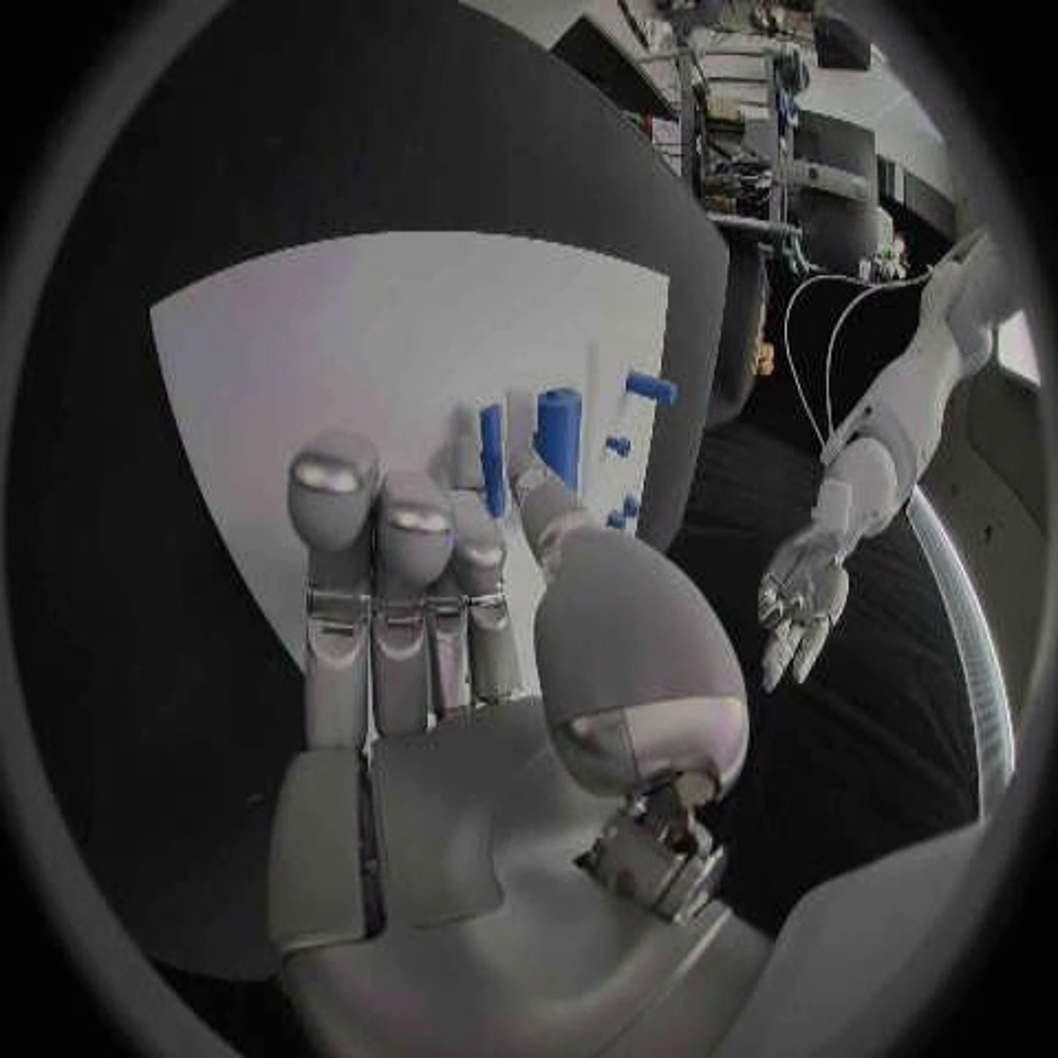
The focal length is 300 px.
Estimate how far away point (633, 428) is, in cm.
28.6
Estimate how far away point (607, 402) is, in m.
0.23
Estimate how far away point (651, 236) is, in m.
0.21
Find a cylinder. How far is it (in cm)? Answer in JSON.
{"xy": [563, 435], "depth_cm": 15.4}
